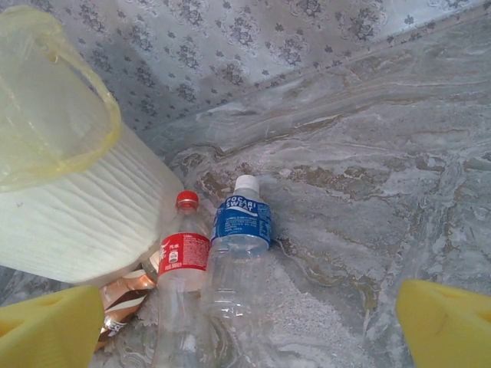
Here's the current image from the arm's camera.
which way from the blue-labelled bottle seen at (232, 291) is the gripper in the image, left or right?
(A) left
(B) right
(B)

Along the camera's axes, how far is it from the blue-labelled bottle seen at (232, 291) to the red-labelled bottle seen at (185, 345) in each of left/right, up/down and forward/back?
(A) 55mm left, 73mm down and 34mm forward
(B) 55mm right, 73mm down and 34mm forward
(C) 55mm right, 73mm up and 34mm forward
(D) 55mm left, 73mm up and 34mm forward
(A)

